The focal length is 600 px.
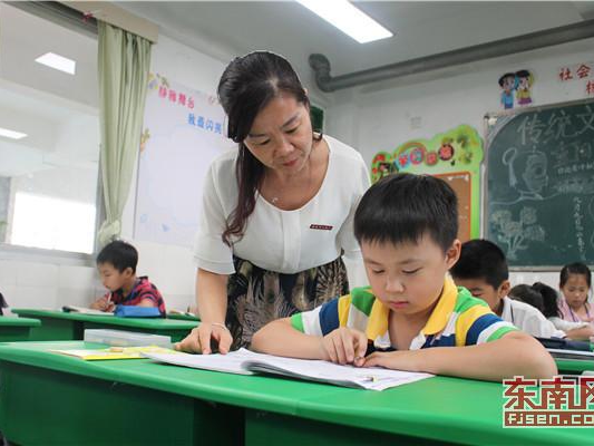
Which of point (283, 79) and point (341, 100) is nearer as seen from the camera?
point (283, 79)

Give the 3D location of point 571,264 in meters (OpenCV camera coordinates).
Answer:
(1.86, 0.28, 4.05)

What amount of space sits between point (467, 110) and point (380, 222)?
14.2ft

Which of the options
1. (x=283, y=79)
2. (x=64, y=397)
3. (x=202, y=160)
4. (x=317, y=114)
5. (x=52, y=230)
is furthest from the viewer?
(x=317, y=114)

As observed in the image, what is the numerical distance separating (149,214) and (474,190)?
103 inches

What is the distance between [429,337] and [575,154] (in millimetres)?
4000

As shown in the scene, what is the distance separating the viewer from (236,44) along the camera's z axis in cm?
511

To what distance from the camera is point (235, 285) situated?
5.01ft

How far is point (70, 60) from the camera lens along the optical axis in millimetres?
4077

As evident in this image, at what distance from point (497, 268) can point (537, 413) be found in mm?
1625

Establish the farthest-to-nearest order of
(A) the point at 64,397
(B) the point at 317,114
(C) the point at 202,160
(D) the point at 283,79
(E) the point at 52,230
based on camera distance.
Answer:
1. (B) the point at 317,114
2. (C) the point at 202,160
3. (E) the point at 52,230
4. (D) the point at 283,79
5. (A) the point at 64,397

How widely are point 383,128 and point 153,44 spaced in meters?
2.26

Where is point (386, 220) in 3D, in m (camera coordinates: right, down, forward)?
(0.16, 0.00, 1.06)

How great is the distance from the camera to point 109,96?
4.07 metres

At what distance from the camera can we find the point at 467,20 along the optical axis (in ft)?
16.7

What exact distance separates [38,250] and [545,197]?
3.68 m

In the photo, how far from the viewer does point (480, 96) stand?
5048 mm

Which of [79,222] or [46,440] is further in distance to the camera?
[79,222]

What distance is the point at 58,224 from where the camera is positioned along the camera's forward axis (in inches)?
157

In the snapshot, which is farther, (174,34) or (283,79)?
(174,34)

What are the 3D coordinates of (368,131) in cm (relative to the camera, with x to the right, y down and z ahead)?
(68, -88, 572)

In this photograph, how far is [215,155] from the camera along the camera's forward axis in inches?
192

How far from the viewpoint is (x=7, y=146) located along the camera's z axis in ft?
12.3
